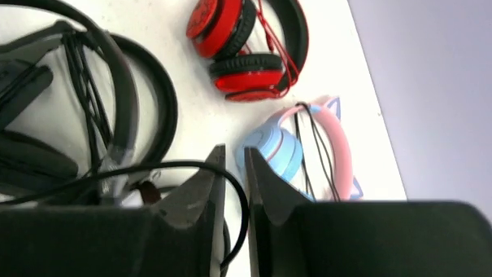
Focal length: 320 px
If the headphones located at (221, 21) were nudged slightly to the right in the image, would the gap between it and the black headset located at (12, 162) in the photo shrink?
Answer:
No.
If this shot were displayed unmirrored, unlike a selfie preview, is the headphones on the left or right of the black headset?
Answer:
Right.
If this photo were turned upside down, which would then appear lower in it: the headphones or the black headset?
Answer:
The headphones.
